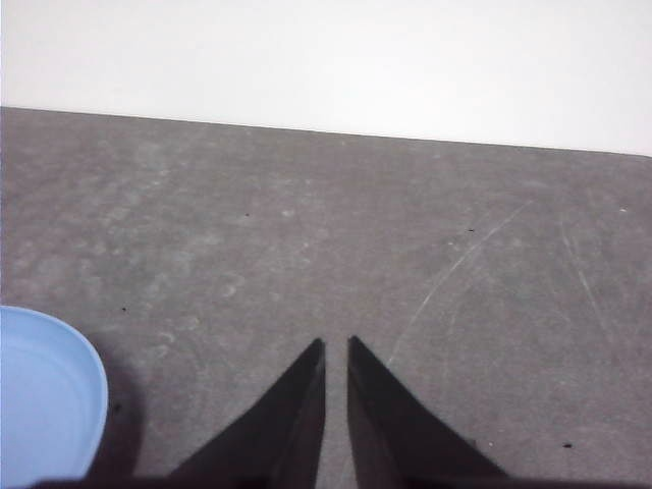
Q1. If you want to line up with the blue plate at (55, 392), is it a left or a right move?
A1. In the photo, the blue plate at (55, 392) is found to the left of the gripper.

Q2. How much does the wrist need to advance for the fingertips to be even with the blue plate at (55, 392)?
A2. The blue plate at (55, 392) lies ahead of the gripper tips, along the gripper axis, by 10.0 centimeters.

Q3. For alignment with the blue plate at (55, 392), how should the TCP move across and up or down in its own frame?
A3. The sideways and vertical offset from the gripper's axis to the blue plate at (55, 392) is 15.2 centimeters to the left and 9.4 centimeters down.

